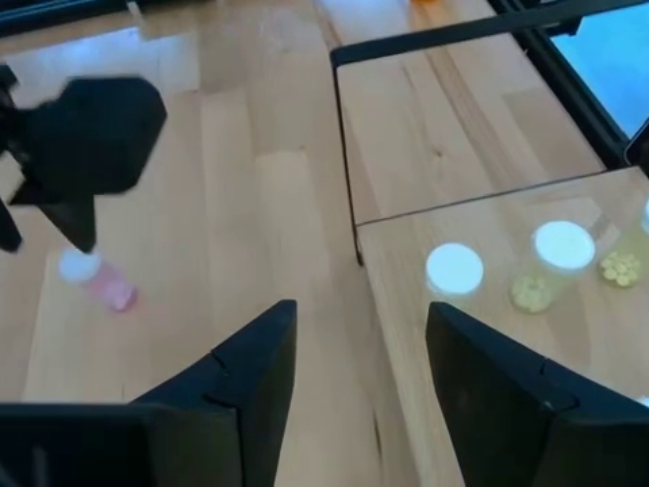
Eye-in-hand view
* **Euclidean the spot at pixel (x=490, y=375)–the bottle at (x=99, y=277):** 0.289 meters
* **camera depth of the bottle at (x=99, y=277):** 0.298 meters
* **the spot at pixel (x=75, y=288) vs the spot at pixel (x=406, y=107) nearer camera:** the spot at pixel (x=75, y=288)
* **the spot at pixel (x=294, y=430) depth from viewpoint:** 0.279 meters
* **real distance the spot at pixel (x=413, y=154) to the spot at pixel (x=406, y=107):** 0.060 meters
